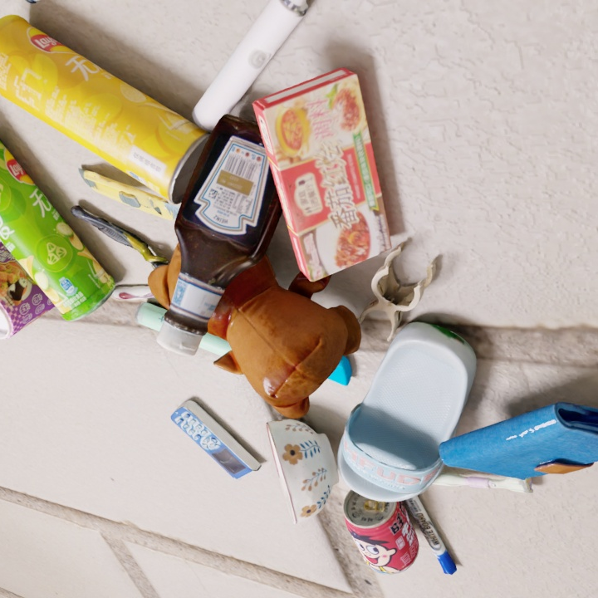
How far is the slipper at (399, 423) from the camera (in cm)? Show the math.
Edges: (436, 325), (375, 500)
Physical size across the view ≈ 17.5 cm
Apparent size = √((436 - 375)² + (500 - 325)²) = 185 px
Focal length ≈ 760 px
Distance from the camera = focal length × physical size / apparent size = 760 × 17.5 / 185 = 71.9 cm
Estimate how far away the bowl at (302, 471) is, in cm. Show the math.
Edges: (284, 419), (312, 516)
Physical size across the view ≈ 11.2 cm
Apparent size = √((312 - 284)² + (516 - 419)²) = 101 px
Distance from the camera = focal length × physical size / apparent size = 760 × 11.2 / 101 = 84.3 cm
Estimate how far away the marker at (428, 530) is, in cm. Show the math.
Edges: (410, 498), (452, 574)
Physical size across the view ≈ 9.7 cm
Apparent size = √((452 - 410)² + (574 - 498)²) = 87 px
Distance from the camera = focal length × physical size / apparent size = 760 × 9.7 / 87 = 84.7 cm
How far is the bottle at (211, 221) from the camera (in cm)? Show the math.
Edges: (256, 126), (169, 350)
Physical size across the view ≈ 19.7 cm
Apparent size = √((256 - 169)² + (350 - 126)²) = 240 px
Distance from the camera = focal length × physical size / apparent size = 760 × 19.7 / 240 = 62.4 cm
